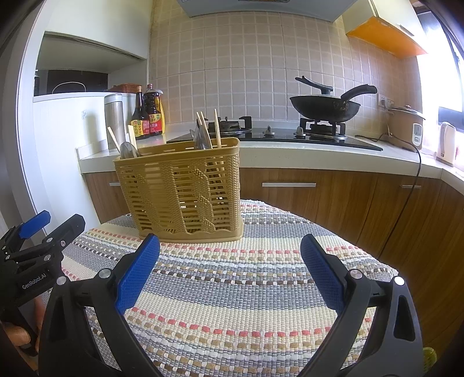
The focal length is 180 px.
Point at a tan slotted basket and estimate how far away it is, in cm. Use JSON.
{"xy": [182, 192], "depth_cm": 22.9}
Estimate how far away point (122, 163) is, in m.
0.211
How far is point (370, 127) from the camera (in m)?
0.832
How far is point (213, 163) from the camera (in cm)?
21.2
